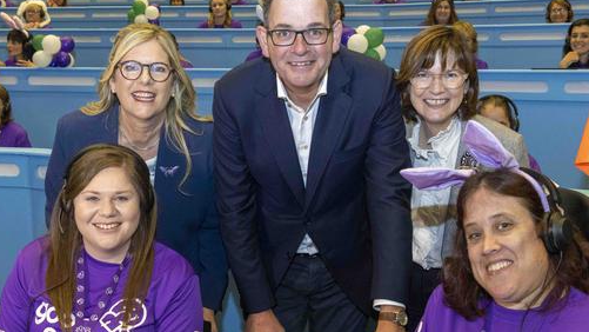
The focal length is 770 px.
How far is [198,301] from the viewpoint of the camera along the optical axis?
1942mm

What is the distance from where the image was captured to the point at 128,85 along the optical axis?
2069 mm

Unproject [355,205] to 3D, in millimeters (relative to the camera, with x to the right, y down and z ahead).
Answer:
(166, 107, 2084)

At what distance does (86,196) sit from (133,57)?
1.39 ft

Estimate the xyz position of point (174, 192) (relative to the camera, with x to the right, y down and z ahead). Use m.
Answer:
(-0.34, 0.07, 2.15)

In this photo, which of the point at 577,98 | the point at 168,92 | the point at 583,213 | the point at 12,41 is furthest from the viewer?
the point at 12,41

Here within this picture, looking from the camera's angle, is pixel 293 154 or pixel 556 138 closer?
pixel 293 154

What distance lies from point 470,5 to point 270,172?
6.26m

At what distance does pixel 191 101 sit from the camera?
221 centimetres

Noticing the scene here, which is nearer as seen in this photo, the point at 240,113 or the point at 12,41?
the point at 240,113

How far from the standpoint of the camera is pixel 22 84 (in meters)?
5.10

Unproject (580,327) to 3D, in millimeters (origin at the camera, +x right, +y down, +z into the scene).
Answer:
(550, 311, 1475)

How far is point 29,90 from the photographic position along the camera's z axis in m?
5.08

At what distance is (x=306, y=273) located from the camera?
2.12 meters

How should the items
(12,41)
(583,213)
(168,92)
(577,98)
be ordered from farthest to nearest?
(12,41), (577,98), (168,92), (583,213)

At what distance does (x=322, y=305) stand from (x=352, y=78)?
2.11ft

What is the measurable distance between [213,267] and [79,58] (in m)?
5.39

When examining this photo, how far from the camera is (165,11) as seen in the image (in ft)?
30.5

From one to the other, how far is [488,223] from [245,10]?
7659mm

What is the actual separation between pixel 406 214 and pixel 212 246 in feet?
1.94

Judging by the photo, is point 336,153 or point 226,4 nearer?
point 336,153

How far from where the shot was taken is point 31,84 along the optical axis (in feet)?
16.7

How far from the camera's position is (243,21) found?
879cm
